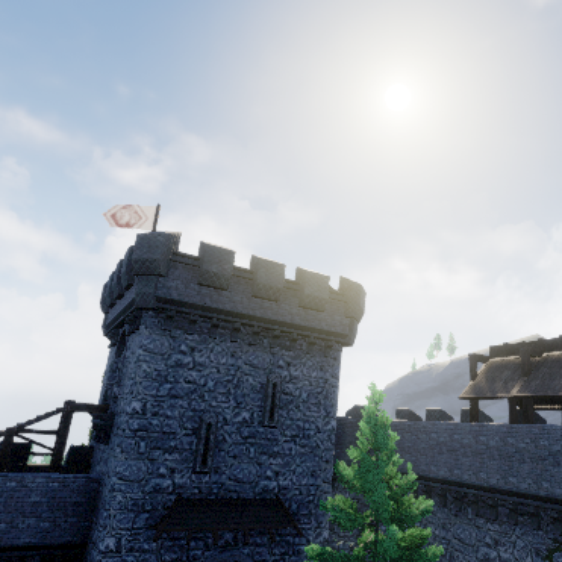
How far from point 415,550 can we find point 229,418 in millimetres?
10071

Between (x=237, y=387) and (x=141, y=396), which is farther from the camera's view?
(x=237, y=387)

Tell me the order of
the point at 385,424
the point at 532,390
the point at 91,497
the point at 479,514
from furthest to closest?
the point at 91,497, the point at 479,514, the point at 532,390, the point at 385,424

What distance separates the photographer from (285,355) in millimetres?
23530

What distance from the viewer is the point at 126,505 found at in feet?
63.2

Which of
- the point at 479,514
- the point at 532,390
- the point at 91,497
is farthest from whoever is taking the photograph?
the point at 91,497

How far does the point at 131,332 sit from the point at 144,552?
8919mm

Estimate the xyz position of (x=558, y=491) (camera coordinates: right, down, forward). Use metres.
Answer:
(10.12, 7.77, 16.57)

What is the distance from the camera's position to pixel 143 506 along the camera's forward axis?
64.0 ft

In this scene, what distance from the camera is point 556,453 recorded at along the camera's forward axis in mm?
16918

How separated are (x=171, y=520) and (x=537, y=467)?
46.7 ft

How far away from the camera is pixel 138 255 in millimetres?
21308

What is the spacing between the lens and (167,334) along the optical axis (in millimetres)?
21387

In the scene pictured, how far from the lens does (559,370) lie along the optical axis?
18.7 m

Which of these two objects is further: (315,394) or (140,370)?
(315,394)

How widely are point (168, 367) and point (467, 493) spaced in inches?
551

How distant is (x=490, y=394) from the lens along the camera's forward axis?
20.4m

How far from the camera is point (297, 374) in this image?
2357 cm

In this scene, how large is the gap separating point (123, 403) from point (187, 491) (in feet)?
14.7

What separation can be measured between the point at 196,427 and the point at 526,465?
13.5 meters

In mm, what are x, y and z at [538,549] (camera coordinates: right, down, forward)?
(9761, 10245, 17265)

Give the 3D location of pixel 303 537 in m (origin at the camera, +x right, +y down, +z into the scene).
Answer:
(1.12, 11.72, 21.90)

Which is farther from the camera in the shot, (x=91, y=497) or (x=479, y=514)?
(x=91, y=497)
